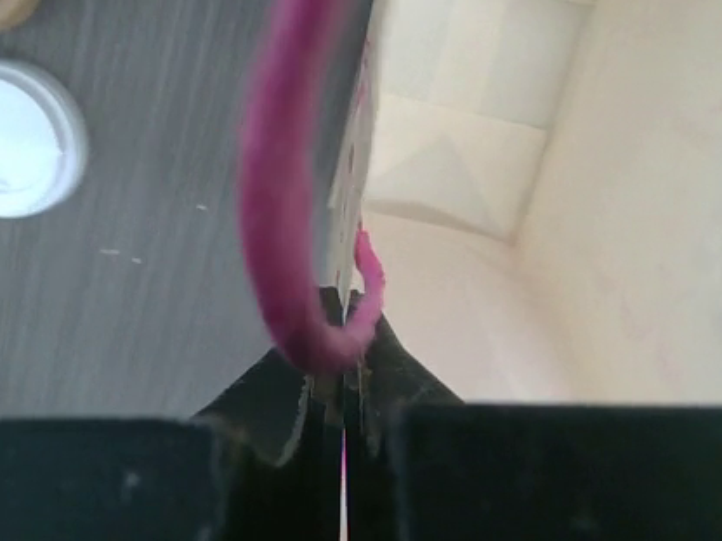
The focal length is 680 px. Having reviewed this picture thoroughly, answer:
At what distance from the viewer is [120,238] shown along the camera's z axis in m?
0.414

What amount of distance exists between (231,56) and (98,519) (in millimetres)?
366

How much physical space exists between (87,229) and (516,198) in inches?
10.12

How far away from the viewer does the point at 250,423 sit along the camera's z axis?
0.256 ft

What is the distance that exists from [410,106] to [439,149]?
0.097ft

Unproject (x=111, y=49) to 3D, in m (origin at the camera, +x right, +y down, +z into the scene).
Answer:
(-0.140, -0.124, 0.372)

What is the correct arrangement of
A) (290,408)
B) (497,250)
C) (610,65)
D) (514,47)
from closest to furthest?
1. (290,408)
2. (610,65)
3. (514,47)
4. (497,250)

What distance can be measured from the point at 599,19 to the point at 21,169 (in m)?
0.320

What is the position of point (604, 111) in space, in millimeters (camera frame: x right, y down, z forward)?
(114, -74, 314)

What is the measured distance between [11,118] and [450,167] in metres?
0.243

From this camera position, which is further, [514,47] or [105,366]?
[105,366]

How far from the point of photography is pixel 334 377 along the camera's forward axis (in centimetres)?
9.6

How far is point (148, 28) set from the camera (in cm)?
36.6

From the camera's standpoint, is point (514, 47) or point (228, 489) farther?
point (514, 47)

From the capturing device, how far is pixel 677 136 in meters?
0.254

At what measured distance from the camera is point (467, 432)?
0.114 feet

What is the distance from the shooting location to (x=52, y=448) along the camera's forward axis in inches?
1.33

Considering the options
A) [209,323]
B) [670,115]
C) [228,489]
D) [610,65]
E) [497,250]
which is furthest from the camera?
[209,323]

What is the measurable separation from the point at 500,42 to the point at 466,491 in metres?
0.352

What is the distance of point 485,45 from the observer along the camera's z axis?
0.353 m

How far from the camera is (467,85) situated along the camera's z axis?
362 mm

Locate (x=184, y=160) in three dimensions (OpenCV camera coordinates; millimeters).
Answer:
(-103, -64, 393)

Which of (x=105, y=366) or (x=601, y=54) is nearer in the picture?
(x=601, y=54)
